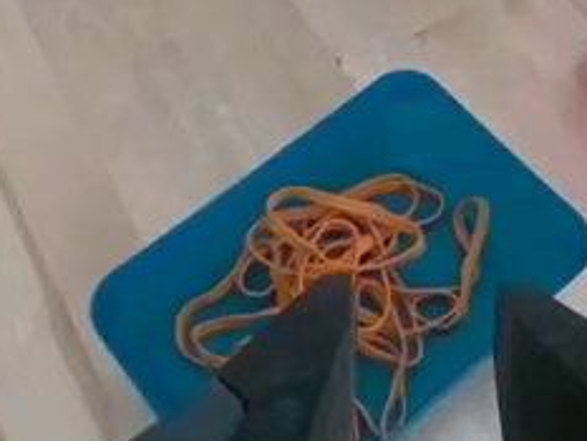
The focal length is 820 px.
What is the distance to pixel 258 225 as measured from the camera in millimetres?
389

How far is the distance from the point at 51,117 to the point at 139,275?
14.6cm

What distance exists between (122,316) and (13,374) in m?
0.076

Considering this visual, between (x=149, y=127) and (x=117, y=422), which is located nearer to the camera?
(x=117, y=422)

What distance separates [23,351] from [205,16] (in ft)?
0.694

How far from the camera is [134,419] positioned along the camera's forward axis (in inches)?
15.17

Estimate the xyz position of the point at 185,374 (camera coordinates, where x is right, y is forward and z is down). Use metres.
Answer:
(-0.049, 0.387, 0.070)

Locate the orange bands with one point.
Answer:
[333, 263]

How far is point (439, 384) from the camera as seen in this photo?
37.7cm

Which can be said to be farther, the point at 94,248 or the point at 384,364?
the point at 94,248

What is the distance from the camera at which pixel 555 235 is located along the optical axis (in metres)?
0.359

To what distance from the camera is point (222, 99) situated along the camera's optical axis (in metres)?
0.455

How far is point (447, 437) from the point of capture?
14.60 inches

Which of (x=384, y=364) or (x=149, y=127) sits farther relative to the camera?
(x=149, y=127)

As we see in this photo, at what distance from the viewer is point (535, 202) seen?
358mm

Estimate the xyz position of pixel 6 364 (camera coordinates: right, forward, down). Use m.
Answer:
(-0.134, 0.401, 0.067)

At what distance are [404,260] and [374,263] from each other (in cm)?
1.6

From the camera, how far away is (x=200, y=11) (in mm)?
482
